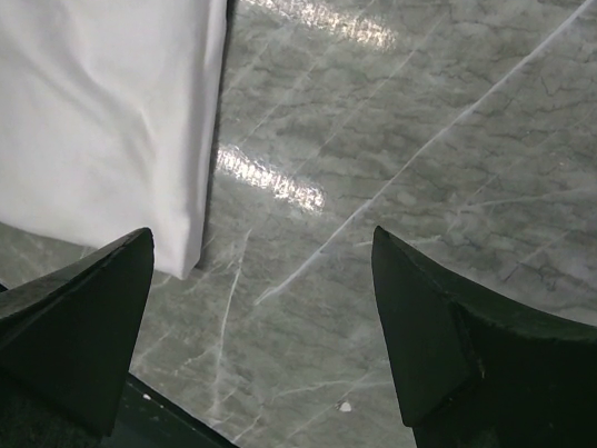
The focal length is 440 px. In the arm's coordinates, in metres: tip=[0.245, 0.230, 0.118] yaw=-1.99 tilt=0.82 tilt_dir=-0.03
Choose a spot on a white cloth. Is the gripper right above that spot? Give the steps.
White cloth: at (87, 23)
Where the gripper would land: (338, 195)
Gap right in the image ≈ -0.150 m
Gap up in the image ≈ 0.101 m
Image right, in the arm's axes = (cos(yaw), sin(yaw)) = (cos(-1.99), sin(-1.99)) = (-0.407, -0.913)
Image up, in the arm's axes = (-sin(yaw), cos(yaw)) = (0.913, -0.407)
Move = gap right * image right + gap up * image up = -0.150 * (-0.407, -0.913) + 0.101 * (0.913, -0.407) = (0.153, 0.096) m
Target = tip + move = (0.245, 0.230) + (0.153, 0.096) = (0.398, 0.326) m
Length of the move = sqrt(0.153^2 + 0.096^2) = 0.181 m
Lined up (within 0.02 m)? 0.181 >= 0.02, so no
